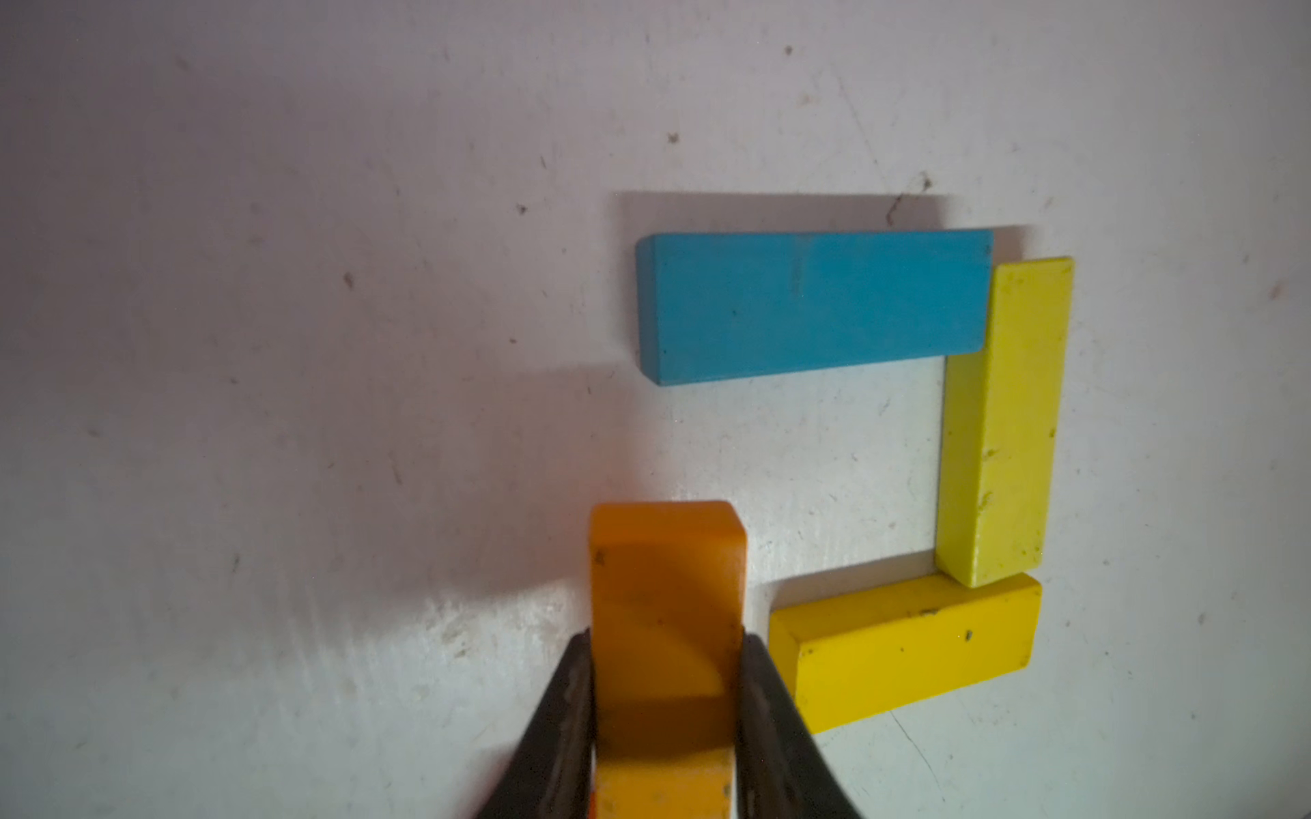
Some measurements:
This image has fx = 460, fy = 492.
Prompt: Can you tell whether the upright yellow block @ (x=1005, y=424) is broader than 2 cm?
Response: Yes.

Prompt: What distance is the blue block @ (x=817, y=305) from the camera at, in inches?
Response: 3.9 in.

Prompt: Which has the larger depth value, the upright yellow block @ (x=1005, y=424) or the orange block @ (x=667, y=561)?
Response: The upright yellow block.

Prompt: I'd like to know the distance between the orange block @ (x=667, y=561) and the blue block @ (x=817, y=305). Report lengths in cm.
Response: 6.0 cm.

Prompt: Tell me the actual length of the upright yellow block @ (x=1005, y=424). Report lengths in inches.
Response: 3.4 in.

